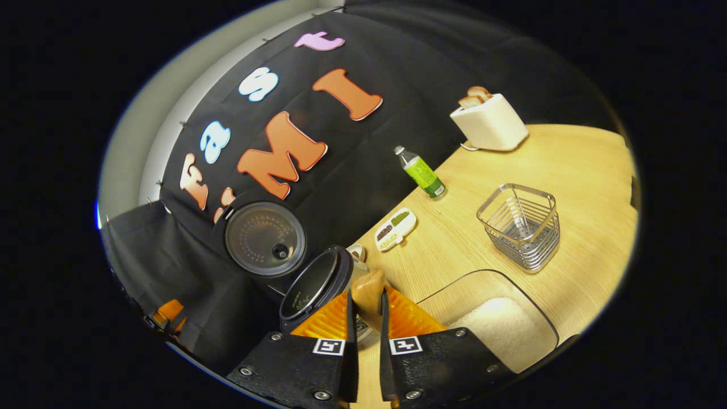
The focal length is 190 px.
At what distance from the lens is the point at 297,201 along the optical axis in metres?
0.77

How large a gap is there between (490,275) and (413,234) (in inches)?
11.93

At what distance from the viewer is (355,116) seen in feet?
2.14

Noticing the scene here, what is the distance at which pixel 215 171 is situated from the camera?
2.228 ft

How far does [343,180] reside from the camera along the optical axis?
74.5cm

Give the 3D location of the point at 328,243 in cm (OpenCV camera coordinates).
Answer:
(-18.6, 19.9, 86.0)

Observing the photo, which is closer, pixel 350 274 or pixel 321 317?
pixel 321 317

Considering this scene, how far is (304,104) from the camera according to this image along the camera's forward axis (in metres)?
0.61

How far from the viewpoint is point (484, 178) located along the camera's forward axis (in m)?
0.42

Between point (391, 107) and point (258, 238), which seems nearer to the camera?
point (258, 238)

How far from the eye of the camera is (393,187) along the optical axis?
767 mm

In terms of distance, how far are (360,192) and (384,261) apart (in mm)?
366

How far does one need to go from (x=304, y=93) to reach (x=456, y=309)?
0.92 m

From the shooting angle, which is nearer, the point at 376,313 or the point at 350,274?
the point at 376,313

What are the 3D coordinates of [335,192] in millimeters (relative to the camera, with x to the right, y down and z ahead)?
(-130, -74, 762)

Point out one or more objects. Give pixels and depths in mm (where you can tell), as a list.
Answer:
- rice cooker (315,284)
- table (573,170)
- wooden spoon (368,292): 119 mm
- clear rice container (500,329)

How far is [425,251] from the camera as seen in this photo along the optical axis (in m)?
0.41

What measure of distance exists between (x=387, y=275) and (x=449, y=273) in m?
0.19
